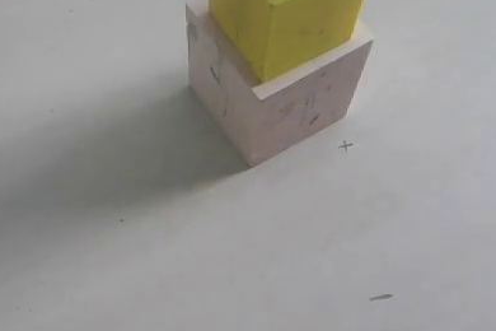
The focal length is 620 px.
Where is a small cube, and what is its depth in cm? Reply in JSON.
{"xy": [285, 15], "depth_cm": 30.4}
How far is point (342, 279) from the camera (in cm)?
38.1
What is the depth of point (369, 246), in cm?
38.9
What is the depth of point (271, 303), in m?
0.375
